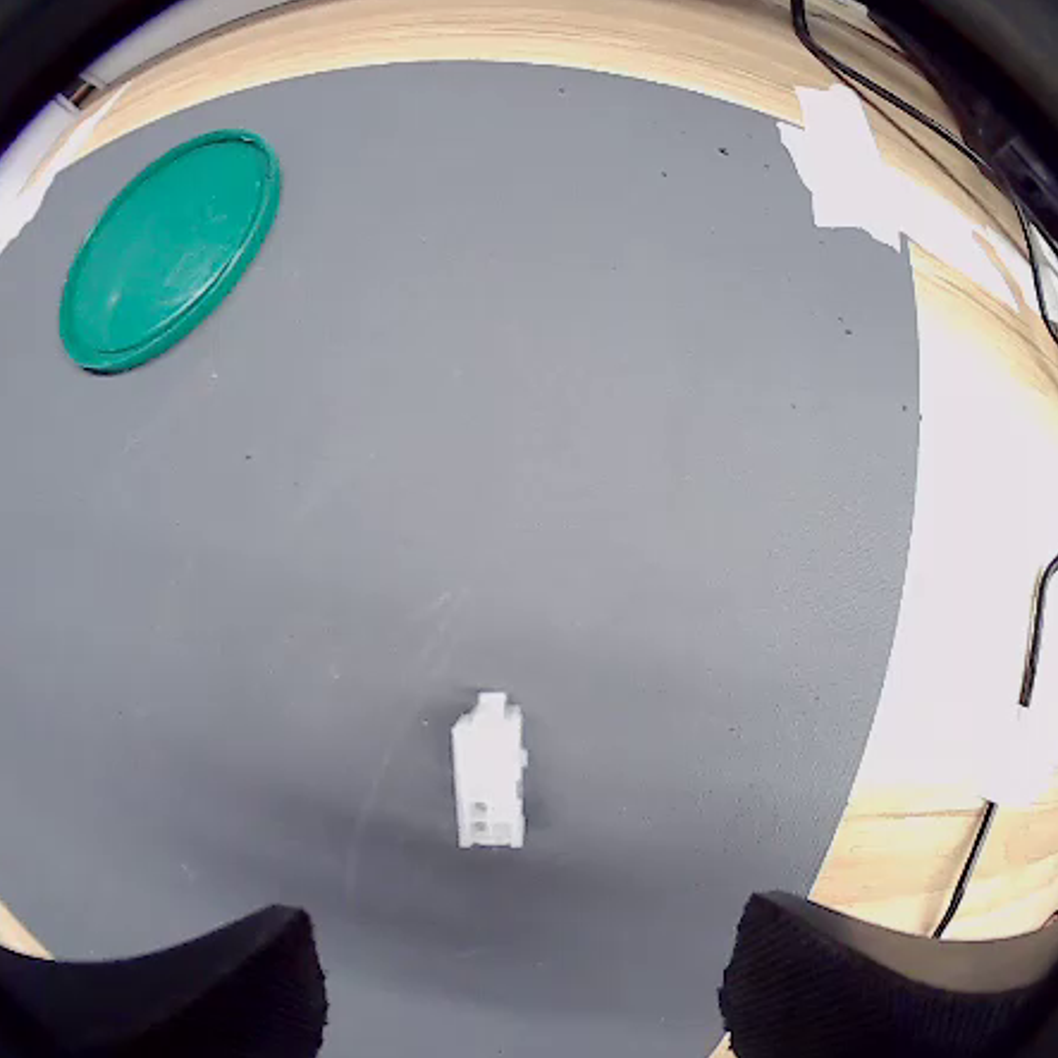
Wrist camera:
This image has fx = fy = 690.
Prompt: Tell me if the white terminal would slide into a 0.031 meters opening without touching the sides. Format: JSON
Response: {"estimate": true}

